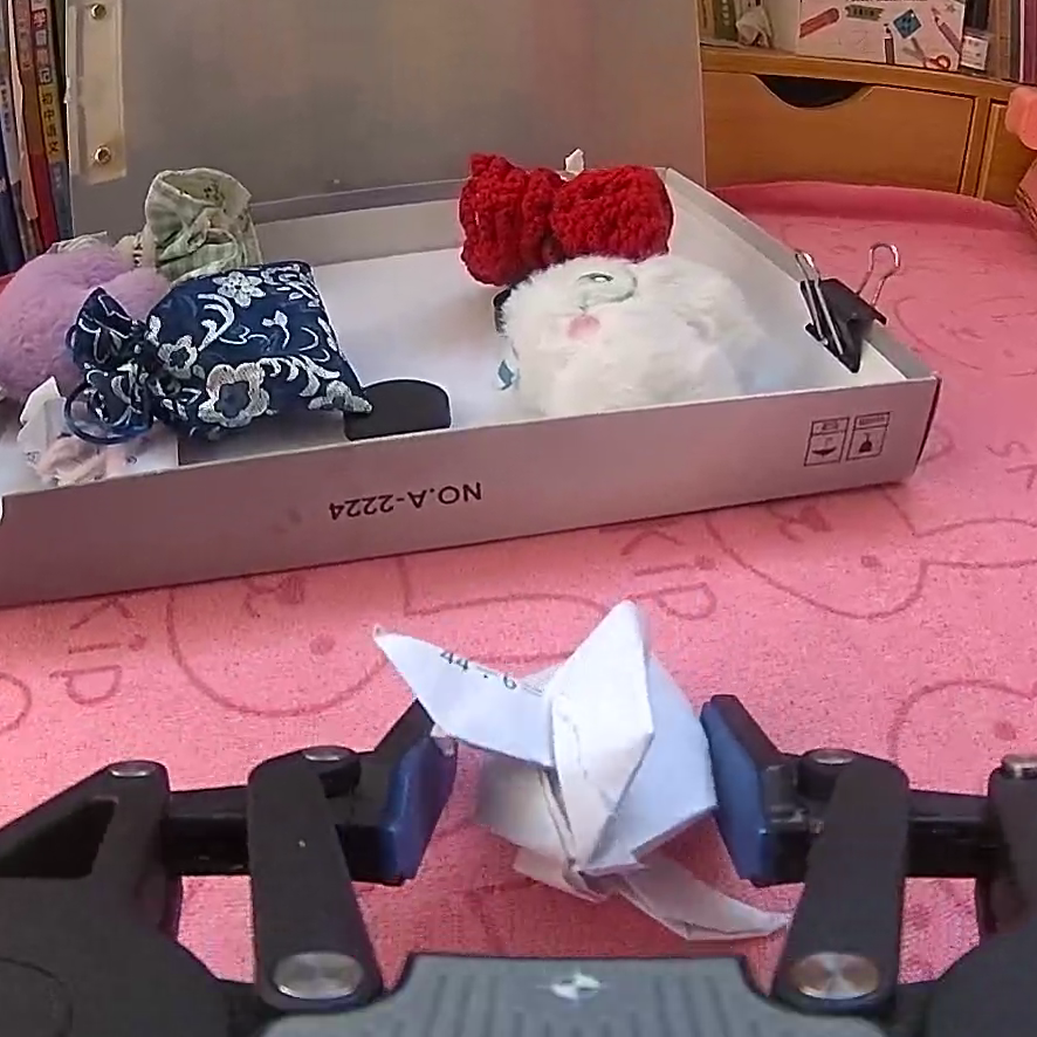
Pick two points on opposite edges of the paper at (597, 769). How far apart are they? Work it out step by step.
Real size ≈ 3.8 cm
Opposite edges: (490, 830), (695, 715)
Apparent size = √((695 - 490)² + (830 - 715)²) = 235 px
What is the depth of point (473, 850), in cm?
15.3
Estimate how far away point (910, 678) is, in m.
0.192
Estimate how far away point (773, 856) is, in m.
0.100
